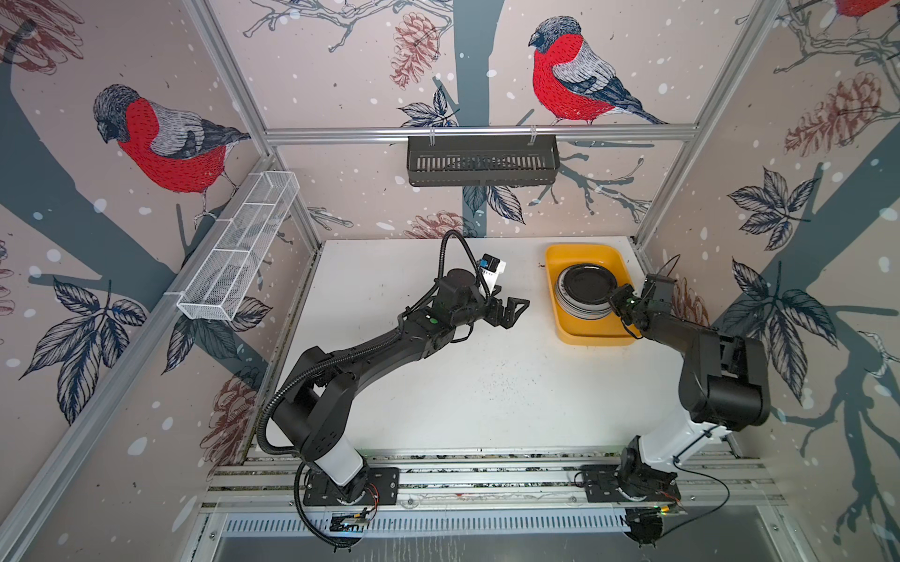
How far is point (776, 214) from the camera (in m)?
0.710
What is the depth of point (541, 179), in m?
0.924
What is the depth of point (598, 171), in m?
1.069
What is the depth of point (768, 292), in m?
0.732
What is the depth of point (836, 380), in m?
0.601
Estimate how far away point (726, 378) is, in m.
0.495
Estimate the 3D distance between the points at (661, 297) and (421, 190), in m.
0.754
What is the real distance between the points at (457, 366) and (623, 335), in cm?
43.5
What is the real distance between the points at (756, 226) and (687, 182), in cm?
31.0
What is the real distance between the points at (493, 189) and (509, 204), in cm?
8.5
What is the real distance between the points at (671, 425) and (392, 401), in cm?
61.1
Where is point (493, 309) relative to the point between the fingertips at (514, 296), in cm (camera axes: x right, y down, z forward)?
-5.7, 2.2, -8.6
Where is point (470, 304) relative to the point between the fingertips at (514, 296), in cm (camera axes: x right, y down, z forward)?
-10.6, 0.9, -10.0
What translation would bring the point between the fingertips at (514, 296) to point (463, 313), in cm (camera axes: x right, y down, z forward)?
-12.2, 2.6, -11.7
